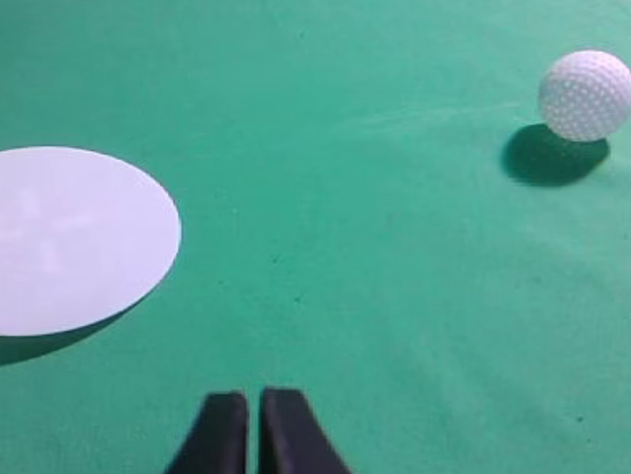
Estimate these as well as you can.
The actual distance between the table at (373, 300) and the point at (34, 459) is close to 13 centimetres.
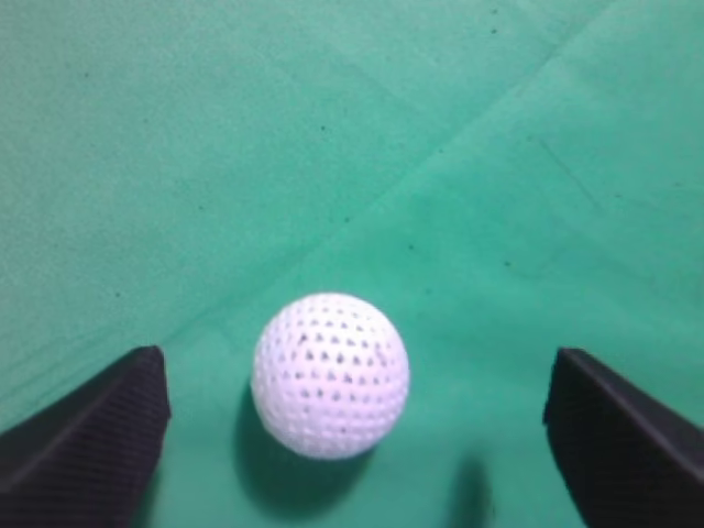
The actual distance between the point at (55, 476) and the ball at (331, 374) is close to 5 centimetres.
